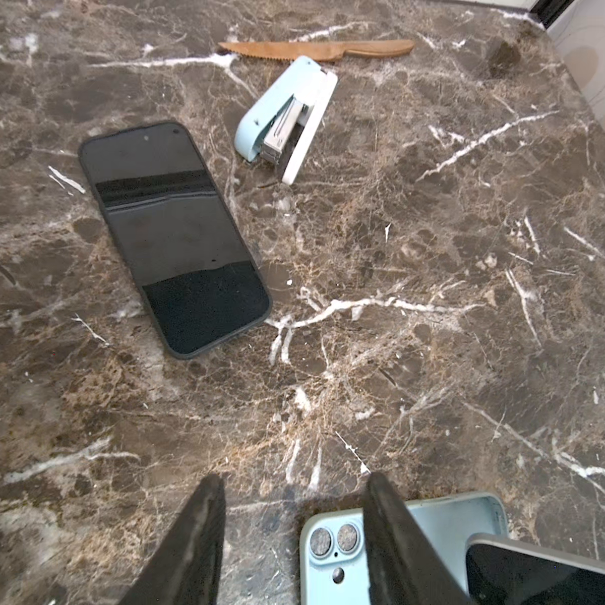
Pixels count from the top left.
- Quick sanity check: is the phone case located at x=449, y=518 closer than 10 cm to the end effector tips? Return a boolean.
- False
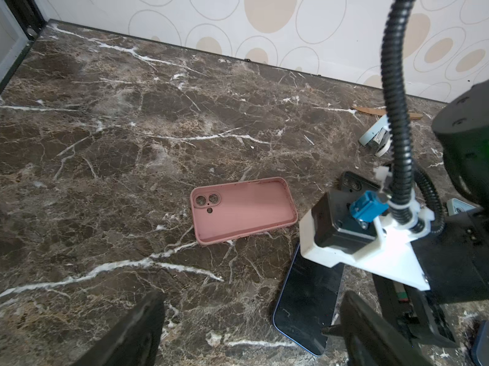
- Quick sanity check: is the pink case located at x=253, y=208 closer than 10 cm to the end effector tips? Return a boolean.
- False
